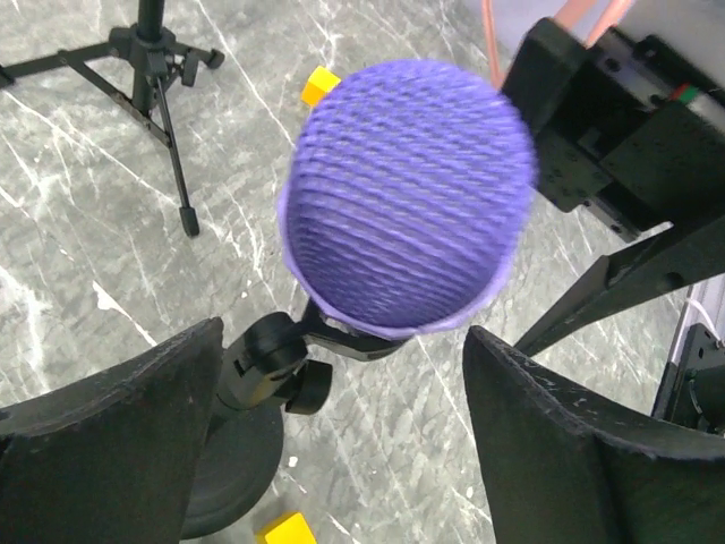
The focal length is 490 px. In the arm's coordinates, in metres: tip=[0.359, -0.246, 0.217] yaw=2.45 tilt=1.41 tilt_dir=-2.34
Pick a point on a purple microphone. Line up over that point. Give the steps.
Purple microphone: pixel (408, 195)
Going straight down, the gripper lands at: (288, 382)
Error right in the image ≈ -0.018 m (measured in the arm's xy plane; from this camera angle, the point appears right of the landing spot)
Error up in the image ≈ -0.007 m (measured in the arm's xy plane; from this camera angle, the point appears above the landing spot)
Image right, in the arm's axes = (cos(yaw), sin(yaw)) = (cos(2.45), sin(2.45)) = (-0.770, 0.638)
Image up, in the arm's axes = (-sin(yaw), cos(yaw)) = (-0.638, -0.770)
Move = error right * image right + error up * image up = -0.018 * (-0.770, 0.638) + (-0.007) * (-0.638, -0.770) = (0.018, -0.006) m
New position = tip + move = (0.359, -0.246) + (0.018, -0.006) = (0.377, -0.252) m
Length of the move = sqrt(0.018^2 + (-0.006)^2) = 0.019 m
Lined up before moving (within 0.02 m)? 0.019 < 0.02, so yes
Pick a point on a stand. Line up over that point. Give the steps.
Stand: pixel (145, 44)
Going straight down, the gripper lands at: (288, 382)
Error right in the image ≈ -0.097 m
Error up in the image ≈ 0.216 m
Image right, in the arm's axes = (cos(yaw), sin(yaw)) = (cos(2.45), sin(2.45)) = (-0.770, 0.638)
Image up, in the arm's axes = (-sin(yaw), cos(yaw)) = (-0.638, -0.770)
Move = error right * image right + error up * image up = -0.097 * (-0.770, 0.638) + 0.216 * (-0.638, -0.770) = (-0.063, -0.228) m
New position = tip + move = (0.359, -0.246) + (-0.063, -0.228) = (0.296, -0.474) m
Length of the move = sqrt((-0.063)^2 + (-0.228)^2) = 0.237 m
Lined up before moving (within 0.02 m)? 0.237 >= 0.02, so no
